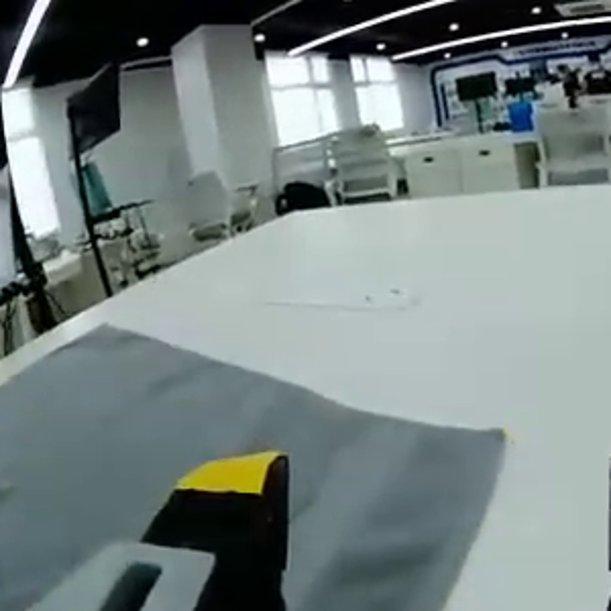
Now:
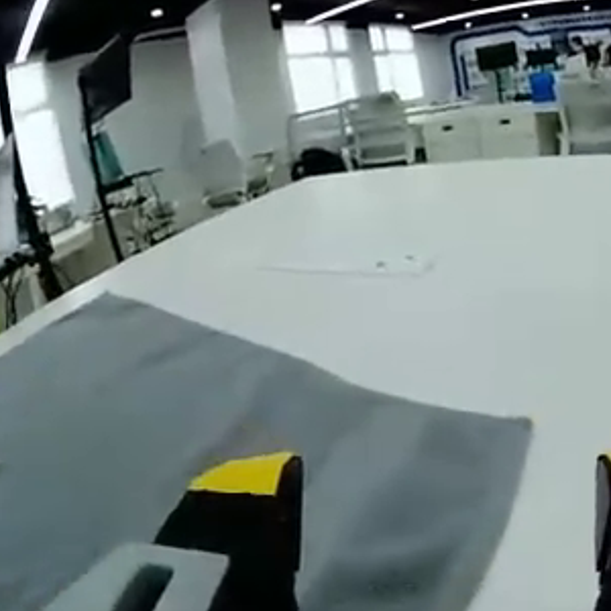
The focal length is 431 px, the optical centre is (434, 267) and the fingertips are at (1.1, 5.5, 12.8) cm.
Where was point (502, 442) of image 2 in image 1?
[477, 452]
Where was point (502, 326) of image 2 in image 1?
[478, 352]
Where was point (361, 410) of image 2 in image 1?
[356, 429]
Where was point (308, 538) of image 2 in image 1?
[296, 539]
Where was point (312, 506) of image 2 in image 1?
[298, 509]
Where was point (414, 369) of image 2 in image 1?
[401, 393]
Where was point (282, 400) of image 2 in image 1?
[285, 425]
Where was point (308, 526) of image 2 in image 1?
[296, 528]
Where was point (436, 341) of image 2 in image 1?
[420, 367]
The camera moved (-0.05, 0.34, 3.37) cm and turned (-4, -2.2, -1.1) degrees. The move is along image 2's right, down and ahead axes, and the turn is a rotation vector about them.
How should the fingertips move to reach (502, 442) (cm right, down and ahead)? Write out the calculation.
Same point in image 1: (477, 452)
Lens distortion: too large to triangulate
Estimated depth ≈ 21.4 cm
Right of the camera ≈ 3.6 cm
Down from the camera ≈ 9.3 cm
From the fingertips = (right, down, depth) - fingertips = (3.6, 9.3, 21.4) - (1.1, 5.5, 12.8) = (2.5, 3.8, 8.6) cm
Between the fingers? no
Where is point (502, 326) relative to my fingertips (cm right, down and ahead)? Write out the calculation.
Same point in image 1: (478, 352)
Lens distortion: small
Without the rotation = (478, 352) rotated by (4, 2.2, 1.1) degrees = (493, 322)
Shift in x = 493 - 502 = -9 px, too small to triangulate
Estimated depth ≈ 32.2 cm
Right of the camera = (x - centre x) × depth / focal length = (502 - 434) × 32.2 / 431 = 5.1 cm
Down from the camera = (y - centre y) × depth / focal length = (326 - 267) × 32.2 / 431 = 4.4 cm
From the fingertips = (right, down, depth) - fingertips = (5.1, 4.4, 32.2) - (1.1, 5.5, 12.8) = (4.0, -1.1, 19.4) cm
Between the fingers? no
